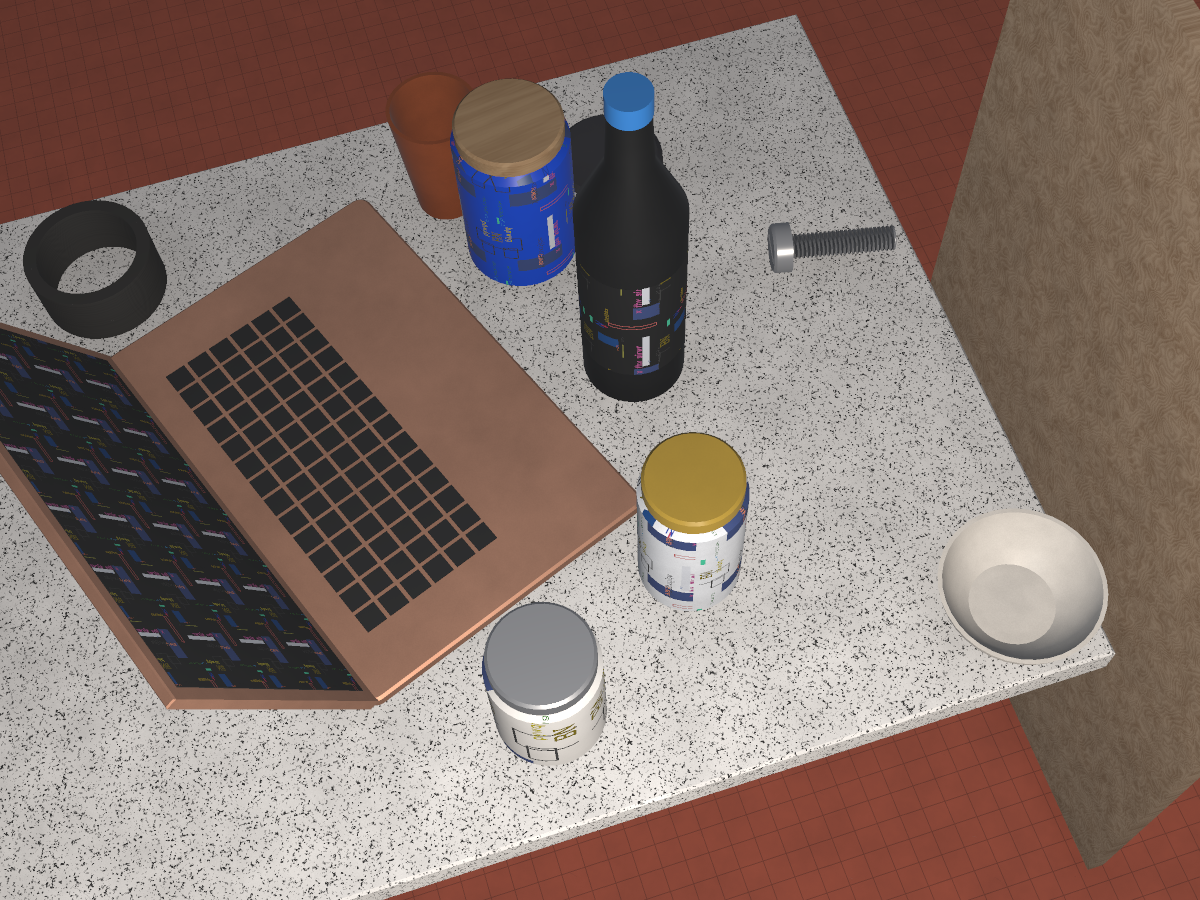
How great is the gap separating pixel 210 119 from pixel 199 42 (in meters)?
0.162

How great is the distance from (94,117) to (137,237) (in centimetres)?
139.9

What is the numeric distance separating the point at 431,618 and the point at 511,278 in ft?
0.918

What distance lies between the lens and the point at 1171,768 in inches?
61.54

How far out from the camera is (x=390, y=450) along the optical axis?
1138 mm

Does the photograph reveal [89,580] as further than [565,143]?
No

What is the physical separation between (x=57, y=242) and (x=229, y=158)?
1254mm

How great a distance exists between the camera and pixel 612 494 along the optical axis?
1.116 m

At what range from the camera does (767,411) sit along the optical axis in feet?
3.798

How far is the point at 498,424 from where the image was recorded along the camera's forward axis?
114.5 centimetres

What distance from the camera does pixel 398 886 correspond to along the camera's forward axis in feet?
3.320

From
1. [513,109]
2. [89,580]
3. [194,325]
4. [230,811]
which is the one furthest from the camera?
[194,325]

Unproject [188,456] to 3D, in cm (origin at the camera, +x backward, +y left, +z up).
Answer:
(-114.0, 29.9, -0.5)

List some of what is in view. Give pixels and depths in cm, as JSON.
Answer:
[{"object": "bowl", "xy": [1022, 586], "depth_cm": 108.3}, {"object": "jar", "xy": [545, 683], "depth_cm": 94.4}]

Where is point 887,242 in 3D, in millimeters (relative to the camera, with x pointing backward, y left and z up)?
(-1195, -219, 158)

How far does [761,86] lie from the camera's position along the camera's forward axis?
130.0 centimetres

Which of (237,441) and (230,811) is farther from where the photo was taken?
(237,441)

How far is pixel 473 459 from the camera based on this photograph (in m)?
1.132
